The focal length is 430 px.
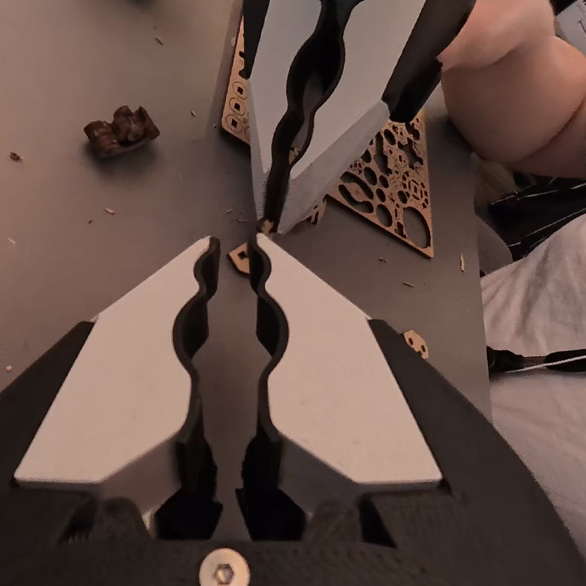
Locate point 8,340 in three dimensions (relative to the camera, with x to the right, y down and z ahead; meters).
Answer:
(-0.093, 0.015, 0.128)

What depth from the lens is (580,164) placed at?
1.308 feet

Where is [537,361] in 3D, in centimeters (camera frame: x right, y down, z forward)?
(17.1, 4.8, 33.8)

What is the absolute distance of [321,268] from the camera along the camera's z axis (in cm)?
24.1

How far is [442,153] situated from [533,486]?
0.358 meters

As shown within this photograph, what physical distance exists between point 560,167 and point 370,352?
1.327 ft

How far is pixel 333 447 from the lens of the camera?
0.233ft

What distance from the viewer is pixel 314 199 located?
7.04 inches

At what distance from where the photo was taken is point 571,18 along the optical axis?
707mm

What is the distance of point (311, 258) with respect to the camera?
237 mm

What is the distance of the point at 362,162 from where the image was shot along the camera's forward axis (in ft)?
0.955

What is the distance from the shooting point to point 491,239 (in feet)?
2.189

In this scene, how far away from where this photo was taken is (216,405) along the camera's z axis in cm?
17.3

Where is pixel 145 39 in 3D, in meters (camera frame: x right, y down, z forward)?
(-0.075, -0.127, 0.201)
